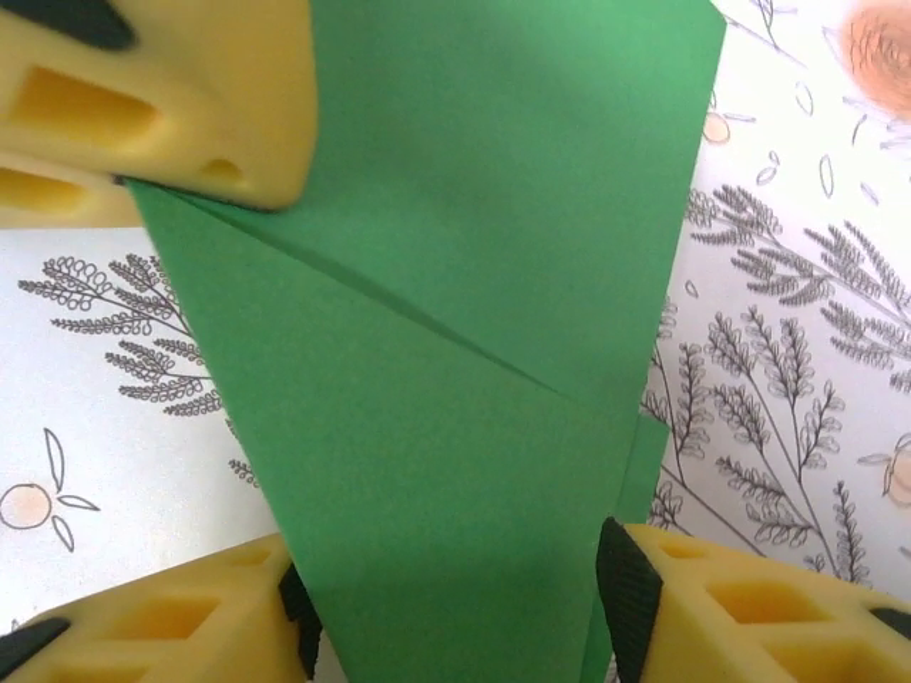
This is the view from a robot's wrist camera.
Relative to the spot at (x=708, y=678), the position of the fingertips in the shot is higher.
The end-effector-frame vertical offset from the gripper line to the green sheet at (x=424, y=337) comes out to 0.034 m up.
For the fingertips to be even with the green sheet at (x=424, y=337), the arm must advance 0.013 m.
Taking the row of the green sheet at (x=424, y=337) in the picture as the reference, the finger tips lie below it.
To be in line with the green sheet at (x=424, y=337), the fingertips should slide 0.007 m left.
